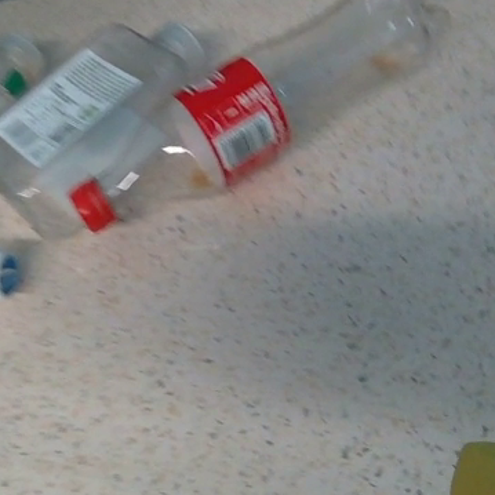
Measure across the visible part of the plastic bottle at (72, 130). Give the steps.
Real span: about 13.8 cm
Opposite edges: (12, 205), (147, 38)
Span in the image = sqrt((147 - 12)^2 + (205 - 38)^2) = 215 px
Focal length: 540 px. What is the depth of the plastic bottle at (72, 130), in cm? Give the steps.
Distance = focal length * real span / span in the image = 540 * 13.8 / 215 = 34.7 cm
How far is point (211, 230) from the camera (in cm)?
32.6
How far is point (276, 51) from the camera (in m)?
0.31
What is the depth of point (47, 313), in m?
0.33
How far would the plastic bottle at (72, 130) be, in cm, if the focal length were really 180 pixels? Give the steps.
Distance = focal length * real span / span in the image = 180 * 13.8 / 215 = 11.6 cm
